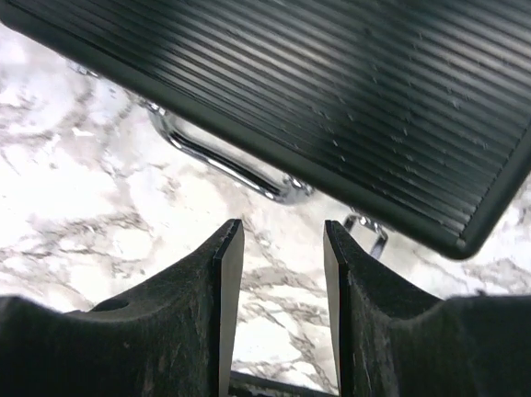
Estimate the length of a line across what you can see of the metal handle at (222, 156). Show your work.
Physical size ≈ 11.4 cm
Endpoints: (150, 119), (304, 200)
Apparent size = √((304 − 150)² + (200 − 119)²) = 174 px
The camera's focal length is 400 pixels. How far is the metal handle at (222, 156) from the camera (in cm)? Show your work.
Depth = focal length × physical size ÷ apparent size = 400 × 11.4 ÷ 174 = 26.2 cm
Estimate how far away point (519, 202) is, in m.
0.238
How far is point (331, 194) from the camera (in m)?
0.199
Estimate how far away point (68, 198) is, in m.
0.316
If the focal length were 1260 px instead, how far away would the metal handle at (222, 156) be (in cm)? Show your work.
Depth = focal length × physical size ÷ apparent size = 1260 × 11.4 ÷ 174 = 82.6 cm
